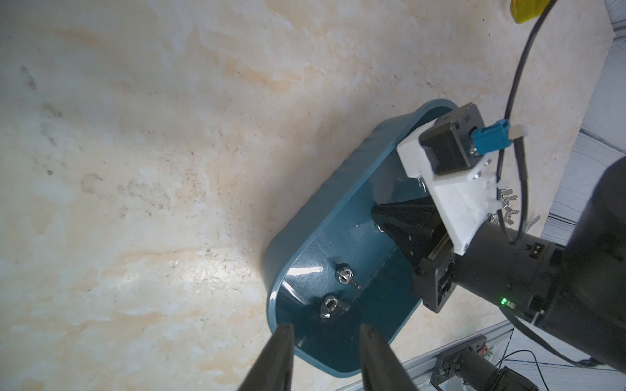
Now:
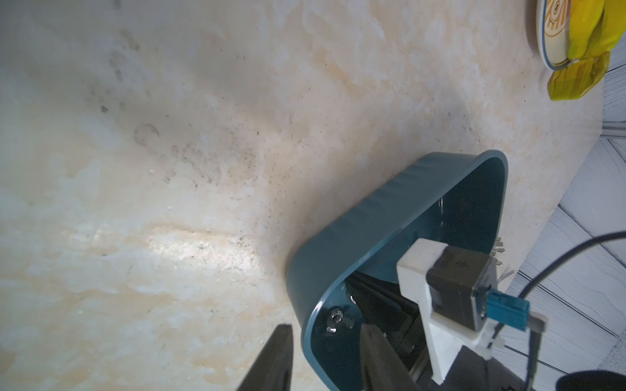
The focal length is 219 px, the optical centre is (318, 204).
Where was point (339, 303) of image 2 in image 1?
[333, 289]
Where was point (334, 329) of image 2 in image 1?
[327, 315]
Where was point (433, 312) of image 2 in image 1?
moved
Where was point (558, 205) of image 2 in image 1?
[581, 131]
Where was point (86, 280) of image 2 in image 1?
[81, 314]
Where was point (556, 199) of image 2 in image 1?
[575, 126]
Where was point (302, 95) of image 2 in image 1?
[224, 107]
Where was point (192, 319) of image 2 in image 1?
[186, 329]
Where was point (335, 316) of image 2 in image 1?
[330, 303]
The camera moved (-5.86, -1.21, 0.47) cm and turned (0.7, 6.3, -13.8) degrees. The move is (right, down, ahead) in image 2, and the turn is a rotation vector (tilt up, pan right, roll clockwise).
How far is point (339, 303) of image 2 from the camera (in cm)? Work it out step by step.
Match in image 1: (333, 289)
Lens distortion: small, but non-square pixels can throw off triangulation
Estimated depth ≈ 24.7 cm
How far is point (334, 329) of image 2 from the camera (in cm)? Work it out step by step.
Match in image 1: (327, 315)
Lens distortion: small, but non-square pixels can throw off triangulation
Estimated depth ≈ 24.5 cm
